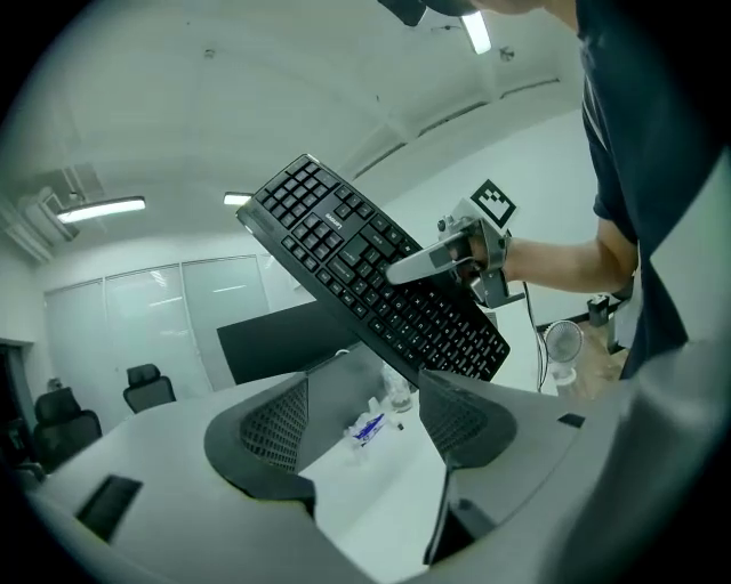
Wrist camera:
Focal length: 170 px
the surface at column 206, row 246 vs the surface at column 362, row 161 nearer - the surface at column 206, row 246
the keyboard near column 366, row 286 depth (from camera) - 0.2 metres
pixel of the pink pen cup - no pink pen cup in this image
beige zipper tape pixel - beige zipper tape not found
